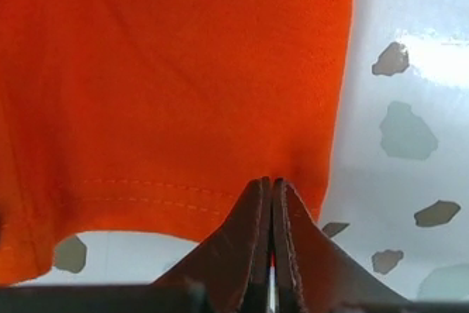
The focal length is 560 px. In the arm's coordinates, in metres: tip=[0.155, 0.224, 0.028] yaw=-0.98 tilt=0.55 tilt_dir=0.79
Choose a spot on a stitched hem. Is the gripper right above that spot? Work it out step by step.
Stitched hem: at (154, 191)
Spot straight below the gripper: (277, 177)
Gap right in the picture ≈ -0.038 m
Gap up in the picture ≈ -0.008 m
Picture right, in the arm's axes = (cos(yaw), sin(yaw)) = (cos(-0.98), sin(-0.98)) = (0.557, -0.830)
Picture up, in the arm's axes = (-sin(yaw), cos(yaw)) = (0.830, 0.557)
Move = gap right * picture right + gap up * picture up = -0.038 * (0.557, -0.830) + (-0.008) * (0.830, 0.557) = (-0.028, 0.027) m
Goal = tip + move = (0.155, 0.224) + (-0.028, 0.027) = (0.127, 0.251) m
Length of the move = sqrt((-0.028)^2 + 0.027^2) = 0.039 m
Lined up (within 0.02 m)? 0.039 >= 0.02, so no
